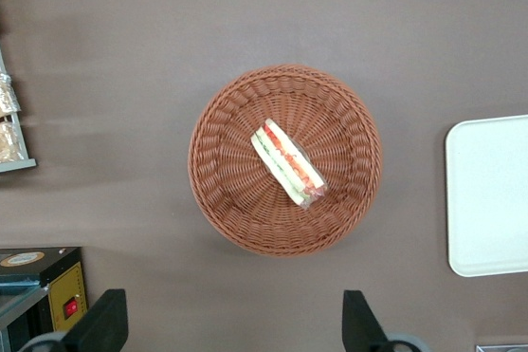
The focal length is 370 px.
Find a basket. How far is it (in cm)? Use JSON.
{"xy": [217, 194], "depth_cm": 60.2}
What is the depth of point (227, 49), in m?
0.587
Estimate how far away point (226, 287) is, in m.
0.652
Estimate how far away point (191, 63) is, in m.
0.592
